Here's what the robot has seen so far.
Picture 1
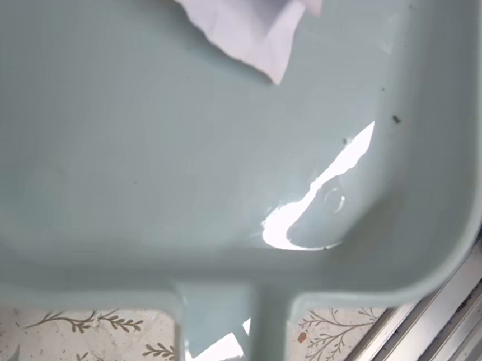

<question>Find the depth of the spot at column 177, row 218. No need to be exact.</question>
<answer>The distance from the camera to the spot at column 177, row 218 is 8 cm.</answer>
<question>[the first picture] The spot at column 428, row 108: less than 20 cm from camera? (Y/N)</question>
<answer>Y</answer>
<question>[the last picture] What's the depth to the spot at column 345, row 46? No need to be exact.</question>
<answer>The scene depth at the spot at column 345, row 46 is 10 cm.</answer>
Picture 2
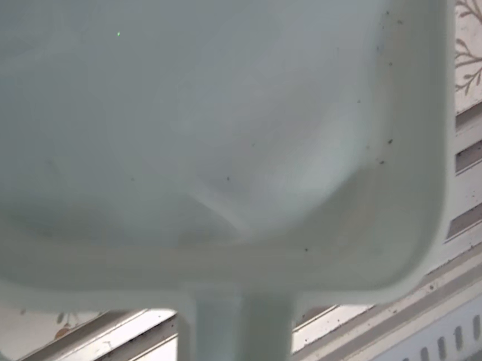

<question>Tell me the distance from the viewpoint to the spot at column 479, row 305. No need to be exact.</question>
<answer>The spot at column 479, row 305 appears at a camera distance of 20 cm.</answer>
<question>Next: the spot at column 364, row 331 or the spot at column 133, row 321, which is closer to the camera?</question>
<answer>Out of the spot at column 364, row 331 and the spot at column 133, row 321, closest to the camera is the spot at column 133, row 321.</answer>
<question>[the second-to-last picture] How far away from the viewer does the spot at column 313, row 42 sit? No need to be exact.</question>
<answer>The depth of the spot at column 313, row 42 is 9 cm.</answer>
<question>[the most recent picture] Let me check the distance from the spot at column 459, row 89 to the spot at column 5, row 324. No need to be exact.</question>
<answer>The direct distance between the spot at column 459, row 89 and the spot at column 5, row 324 works out to 20 cm.</answer>
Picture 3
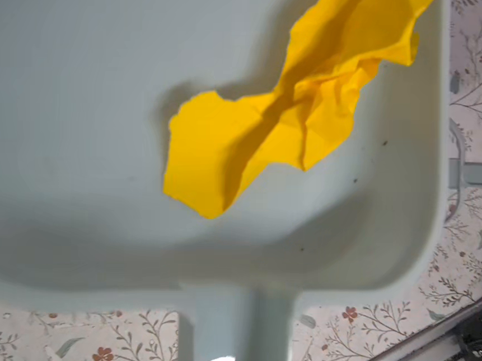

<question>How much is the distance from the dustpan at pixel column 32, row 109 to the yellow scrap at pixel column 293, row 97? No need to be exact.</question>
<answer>From the dustpan at pixel column 32, row 109 to the yellow scrap at pixel column 293, row 97 it is 7 cm.</answer>
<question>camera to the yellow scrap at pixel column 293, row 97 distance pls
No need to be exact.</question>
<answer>Measured from the camera, the yellow scrap at pixel column 293, row 97 is 11 cm away.</answer>
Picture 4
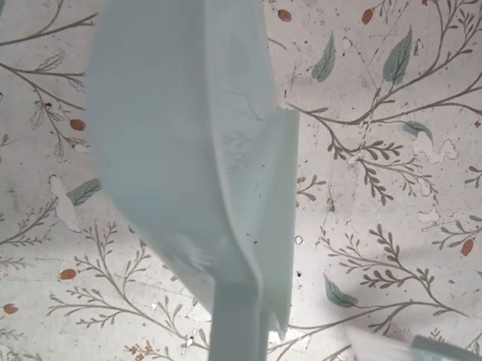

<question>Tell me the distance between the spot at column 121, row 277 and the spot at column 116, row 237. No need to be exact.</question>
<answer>The 3D distance between the spot at column 121, row 277 and the spot at column 116, row 237 comes to 2 cm.</answer>
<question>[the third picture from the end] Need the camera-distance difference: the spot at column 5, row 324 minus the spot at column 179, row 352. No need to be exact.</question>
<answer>Relative to the spot at column 179, row 352, the spot at column 5, row 324 is further back by 6 cm.</answer>
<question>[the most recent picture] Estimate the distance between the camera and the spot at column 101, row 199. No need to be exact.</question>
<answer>The distance between the lens and the spot at column 101, row 199 is 21 cm.</answer>
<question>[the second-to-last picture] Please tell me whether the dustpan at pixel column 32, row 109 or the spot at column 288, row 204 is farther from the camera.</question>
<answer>Between the dustpan at pixel column 32, row 109 and the spot at column 288, row 204, the more distant from the lens is the spot at column 288, row 204.</answer>
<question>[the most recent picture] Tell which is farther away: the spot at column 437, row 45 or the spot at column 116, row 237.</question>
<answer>When the spot at column 437, row 45 and the spot at column 116, row 237 are compared by camera distance, the farther is the spot at column 437, row 45.</answer>
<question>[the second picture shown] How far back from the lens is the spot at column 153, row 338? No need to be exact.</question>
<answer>The distance from the camera to the spot at column 153, row 338 is 15 cm.</answer>
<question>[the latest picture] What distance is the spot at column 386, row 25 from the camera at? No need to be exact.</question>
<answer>The distance from the camera to the spot at column 386, row 25 is 24 cm.</answer>
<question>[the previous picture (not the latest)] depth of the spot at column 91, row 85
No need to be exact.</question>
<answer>The spot at column 91, row 85 has a depth from the camera of 9 cm.</answer>
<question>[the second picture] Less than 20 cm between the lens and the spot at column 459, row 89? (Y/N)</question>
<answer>Y</answer>
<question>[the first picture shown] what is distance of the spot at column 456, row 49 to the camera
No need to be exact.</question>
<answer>Seen from the camera, the spot at column 456, row 49 lies at a depth of 10 cm.</answer>
